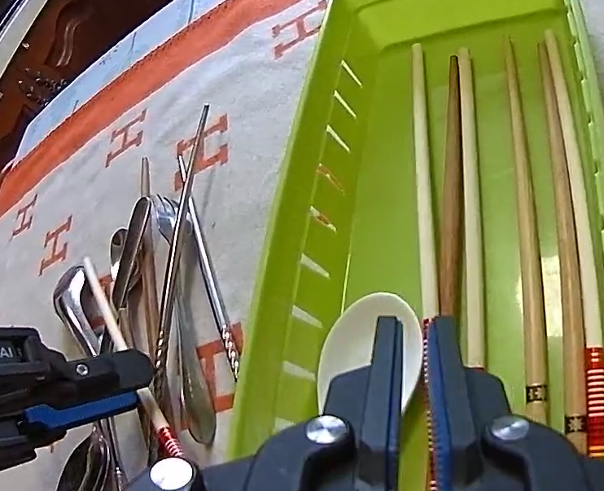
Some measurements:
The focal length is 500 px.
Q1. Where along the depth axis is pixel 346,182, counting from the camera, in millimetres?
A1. 218 mm, roughly.

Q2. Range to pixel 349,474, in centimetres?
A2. Estimated at 7.7 cm.

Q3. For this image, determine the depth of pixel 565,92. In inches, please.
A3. Estimated at 7.0 in.

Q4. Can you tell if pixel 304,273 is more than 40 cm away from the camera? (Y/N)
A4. N.

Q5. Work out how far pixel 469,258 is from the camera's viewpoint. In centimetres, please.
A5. 17.4 cm.

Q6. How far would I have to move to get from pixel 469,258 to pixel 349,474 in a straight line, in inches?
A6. My estimate is 4.6 in.

